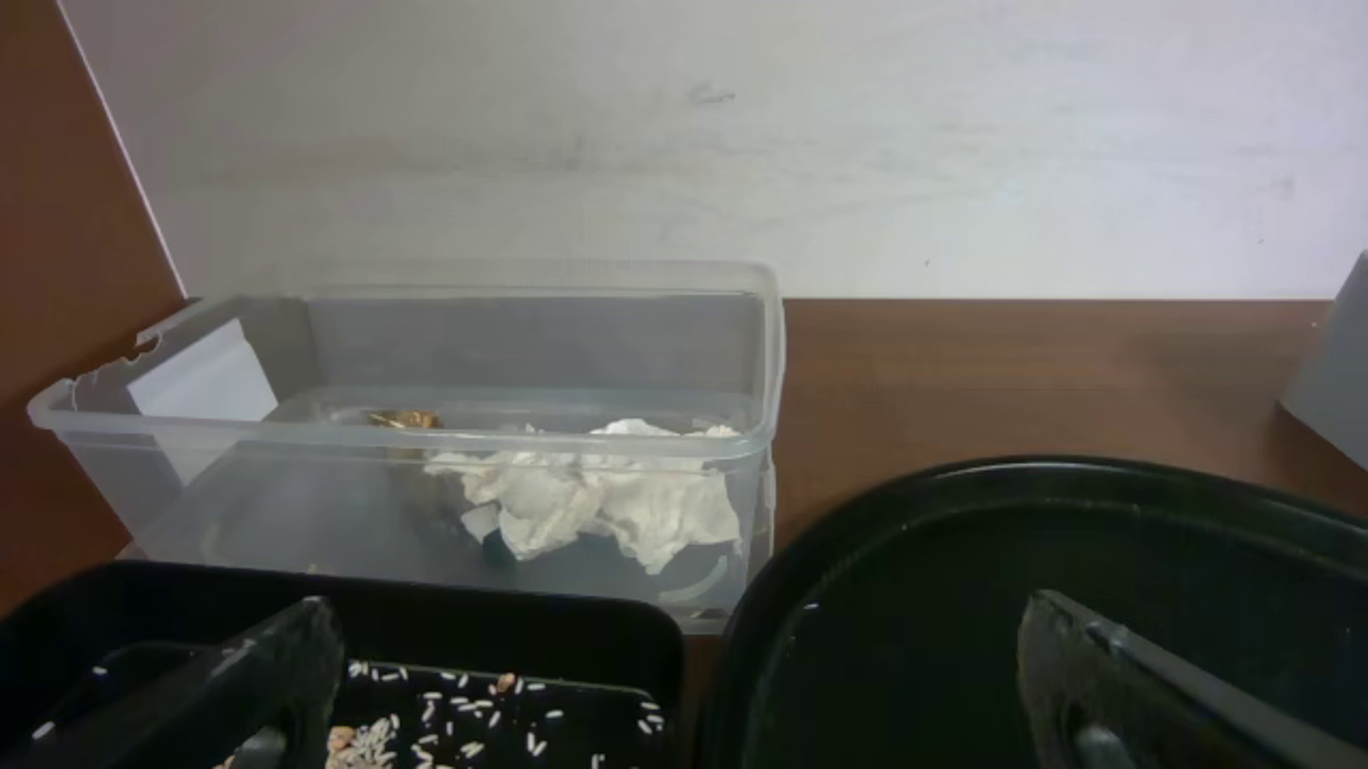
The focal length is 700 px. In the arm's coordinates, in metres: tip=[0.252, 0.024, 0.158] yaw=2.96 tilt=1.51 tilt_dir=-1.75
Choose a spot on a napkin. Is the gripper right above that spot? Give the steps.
Napkin: pixel (599, 496)
Going straight down, the gripper lands: below the image
Error right in the image ~ -0.047 m
Error up in the image ~ 0.205 m
Image right, in the arm's axes = (cos(yaw), sin(yaw)) = (cos(2.96), sin(2.96)) = (-0.984, 0.181)
Image up, in the arm's axes = (-sin(yaw), cos(yaw)) = (-0.181, -0.984)
Move = error right * image right + error up * image up = -0.047 * (-0.984, 0.181) + 0.205 * (-0.181, -0.984) = (0.009, -0.210) m
Goal = tip + move = (0.252, 0.024) + (0.009, -0.210) = (0.261, -0.186) m
Distance to move = sqrt(0.009**2 + (-0.210)**2) = 0.210 m
Lined up (within 0.02 m)? 0.210 >= 0.02, so no
